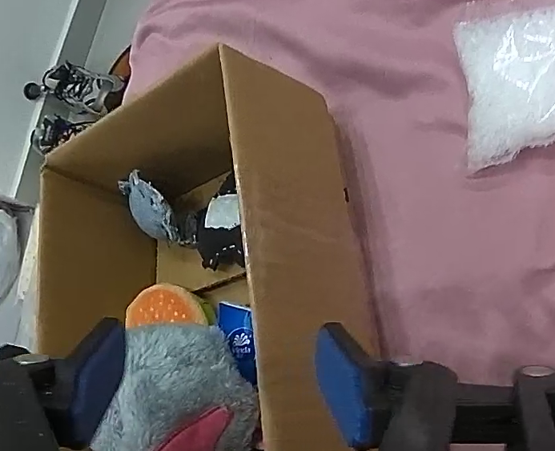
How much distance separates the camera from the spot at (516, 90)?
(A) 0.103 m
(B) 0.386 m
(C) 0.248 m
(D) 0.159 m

C

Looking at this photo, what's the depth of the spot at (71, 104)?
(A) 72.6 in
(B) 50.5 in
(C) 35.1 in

B

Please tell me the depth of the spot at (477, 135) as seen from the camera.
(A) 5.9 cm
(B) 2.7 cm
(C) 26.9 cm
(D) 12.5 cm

C

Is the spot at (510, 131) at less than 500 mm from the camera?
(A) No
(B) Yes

B

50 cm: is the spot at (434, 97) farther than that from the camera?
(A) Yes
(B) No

B

